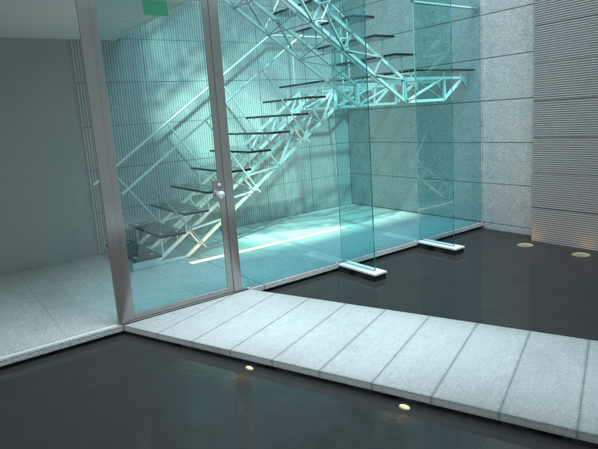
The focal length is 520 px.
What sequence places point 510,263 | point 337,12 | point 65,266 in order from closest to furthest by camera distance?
point 337,12, point 510,263, point 65,266

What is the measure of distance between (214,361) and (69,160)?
290 centimetres

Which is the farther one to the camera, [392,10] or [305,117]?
[392,10]

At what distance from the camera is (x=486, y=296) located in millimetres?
3420

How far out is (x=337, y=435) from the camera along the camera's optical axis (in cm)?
205

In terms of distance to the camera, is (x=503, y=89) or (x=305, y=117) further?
(x=503, y=89)

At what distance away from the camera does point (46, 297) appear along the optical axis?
12.5ft

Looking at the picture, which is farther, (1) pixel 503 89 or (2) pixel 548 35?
(1) pixel 503 89

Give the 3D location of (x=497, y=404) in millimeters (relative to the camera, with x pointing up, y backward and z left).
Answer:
(-795, -2078, -796)

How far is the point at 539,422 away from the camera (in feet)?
6.40

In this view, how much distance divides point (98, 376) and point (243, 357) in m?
0.75

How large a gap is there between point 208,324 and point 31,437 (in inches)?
44.1

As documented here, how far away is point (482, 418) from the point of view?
2.09 metres

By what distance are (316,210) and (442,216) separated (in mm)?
1214

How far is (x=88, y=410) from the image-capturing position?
7.72 ft

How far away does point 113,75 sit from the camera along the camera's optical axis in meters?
3.02

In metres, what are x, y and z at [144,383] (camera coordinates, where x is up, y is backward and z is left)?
(-0.87, -2.56, 0.77)

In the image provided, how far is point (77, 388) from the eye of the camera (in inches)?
101

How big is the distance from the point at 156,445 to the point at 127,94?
1.96m

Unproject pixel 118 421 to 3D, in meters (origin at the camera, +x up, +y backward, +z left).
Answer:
(-0.93, -2.25, 0.78)

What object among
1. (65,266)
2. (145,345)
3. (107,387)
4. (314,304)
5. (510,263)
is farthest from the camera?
(65,266)

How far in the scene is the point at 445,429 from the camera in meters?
2.04

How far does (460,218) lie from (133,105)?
333 cm
